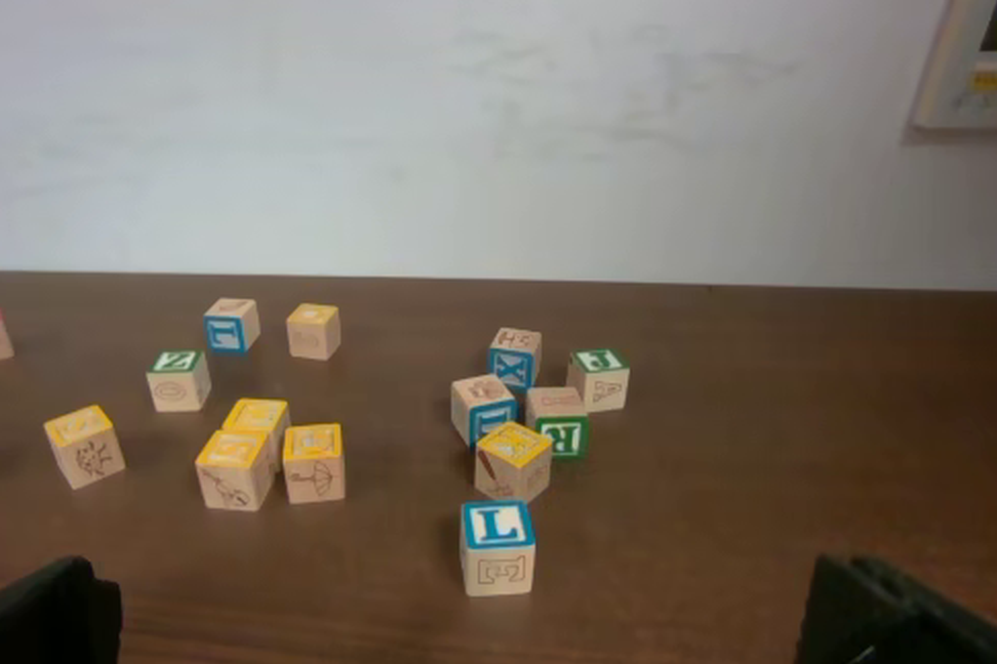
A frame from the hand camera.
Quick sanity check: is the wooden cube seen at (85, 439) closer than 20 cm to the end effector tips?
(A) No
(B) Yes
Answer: (A)
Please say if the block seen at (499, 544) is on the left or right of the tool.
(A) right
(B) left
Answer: (A)
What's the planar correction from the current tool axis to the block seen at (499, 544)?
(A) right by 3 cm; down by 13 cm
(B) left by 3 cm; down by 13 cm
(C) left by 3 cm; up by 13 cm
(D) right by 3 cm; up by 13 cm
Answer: (A)
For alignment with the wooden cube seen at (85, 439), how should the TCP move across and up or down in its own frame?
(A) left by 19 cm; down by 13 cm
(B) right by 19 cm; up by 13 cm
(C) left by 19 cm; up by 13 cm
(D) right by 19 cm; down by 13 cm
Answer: (A)
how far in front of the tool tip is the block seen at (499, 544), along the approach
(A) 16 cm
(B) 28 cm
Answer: (A)
